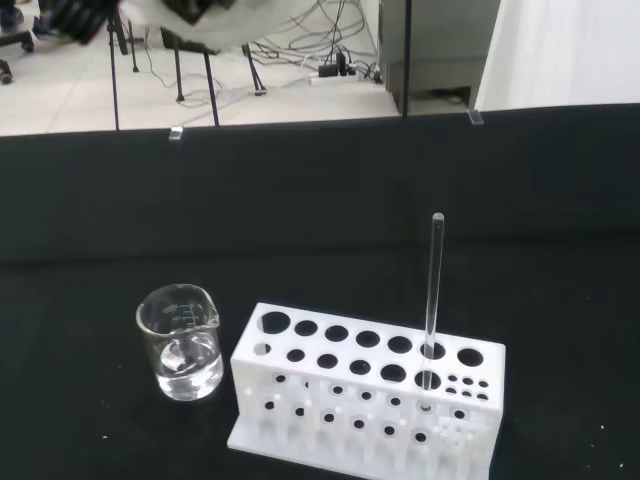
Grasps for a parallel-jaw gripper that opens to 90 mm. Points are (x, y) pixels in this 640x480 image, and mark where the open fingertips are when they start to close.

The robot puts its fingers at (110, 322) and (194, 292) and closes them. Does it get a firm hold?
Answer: No

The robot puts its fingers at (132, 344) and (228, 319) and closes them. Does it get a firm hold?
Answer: Yes

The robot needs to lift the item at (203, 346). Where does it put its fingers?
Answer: [[131, 344], [227, 316]]

